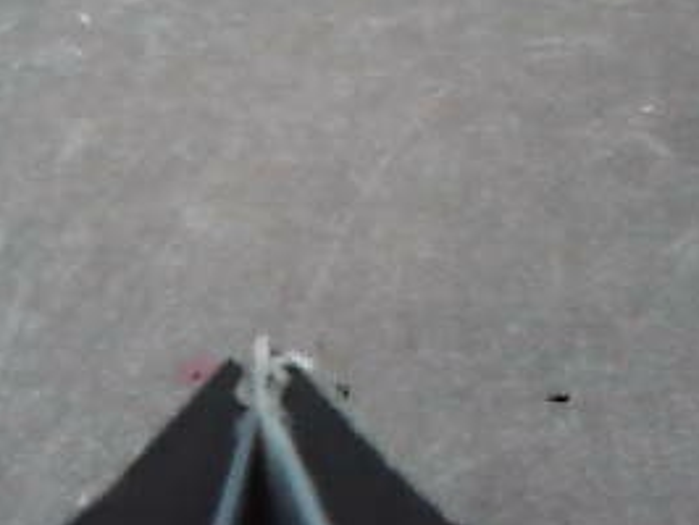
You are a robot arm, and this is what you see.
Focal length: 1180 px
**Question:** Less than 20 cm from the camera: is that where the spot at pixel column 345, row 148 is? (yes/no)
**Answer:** No.

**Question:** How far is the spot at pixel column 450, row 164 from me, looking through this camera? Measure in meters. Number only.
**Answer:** 0.369

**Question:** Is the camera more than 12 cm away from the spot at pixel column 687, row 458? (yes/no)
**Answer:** Yes.

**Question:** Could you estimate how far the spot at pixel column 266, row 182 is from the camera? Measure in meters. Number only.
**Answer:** 0.358

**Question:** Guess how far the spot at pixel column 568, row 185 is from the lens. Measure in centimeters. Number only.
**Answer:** 36.1

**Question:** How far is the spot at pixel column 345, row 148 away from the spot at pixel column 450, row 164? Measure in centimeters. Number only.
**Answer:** 3.3

